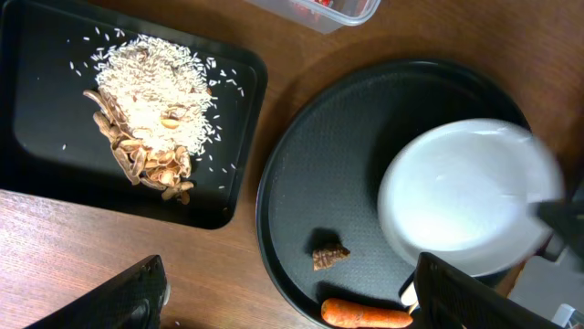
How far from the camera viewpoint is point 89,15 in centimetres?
28.9

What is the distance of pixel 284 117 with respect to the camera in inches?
13.31

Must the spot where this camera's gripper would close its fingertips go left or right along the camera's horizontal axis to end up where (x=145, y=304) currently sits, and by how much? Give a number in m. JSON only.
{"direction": "left", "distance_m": 0.040}

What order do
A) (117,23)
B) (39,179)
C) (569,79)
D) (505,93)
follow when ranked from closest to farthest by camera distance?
(117,23) → (39,179) → (505,93) → (569,79)

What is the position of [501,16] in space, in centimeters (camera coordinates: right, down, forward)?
(24.7, -17.5, 34.6)

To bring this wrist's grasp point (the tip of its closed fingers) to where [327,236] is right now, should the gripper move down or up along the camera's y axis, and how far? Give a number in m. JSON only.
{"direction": "down", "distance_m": 0.056}

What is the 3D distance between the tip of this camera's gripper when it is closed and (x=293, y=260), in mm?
294

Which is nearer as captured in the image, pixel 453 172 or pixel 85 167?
pixel 85 167

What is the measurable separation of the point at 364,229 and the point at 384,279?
0.081 m

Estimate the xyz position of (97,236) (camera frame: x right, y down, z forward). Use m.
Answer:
(-0.226, 0.082, 0.340)

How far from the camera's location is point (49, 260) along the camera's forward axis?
33.9 cm

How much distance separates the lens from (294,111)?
0.338m

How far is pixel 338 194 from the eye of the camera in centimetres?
36.5

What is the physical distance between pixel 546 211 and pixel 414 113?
0.582 feet

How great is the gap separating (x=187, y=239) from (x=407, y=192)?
0.271m

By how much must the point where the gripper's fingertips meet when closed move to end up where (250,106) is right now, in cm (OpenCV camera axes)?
(-4.6, -9.9, 23.3)

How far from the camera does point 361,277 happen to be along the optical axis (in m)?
0.395

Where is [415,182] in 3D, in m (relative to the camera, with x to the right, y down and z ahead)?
(0.148, 0.021, 0.357)

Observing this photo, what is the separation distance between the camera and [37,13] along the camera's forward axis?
11.22 inches

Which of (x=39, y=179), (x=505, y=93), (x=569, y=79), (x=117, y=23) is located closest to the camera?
(x=117, y=23)

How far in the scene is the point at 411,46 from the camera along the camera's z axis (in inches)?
13.36

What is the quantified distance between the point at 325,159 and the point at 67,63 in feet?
0.949

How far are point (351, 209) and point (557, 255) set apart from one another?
29.1 cm

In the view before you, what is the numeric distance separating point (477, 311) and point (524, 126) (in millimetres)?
389

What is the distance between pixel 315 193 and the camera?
36.0 cm

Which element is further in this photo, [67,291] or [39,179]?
[67,291]
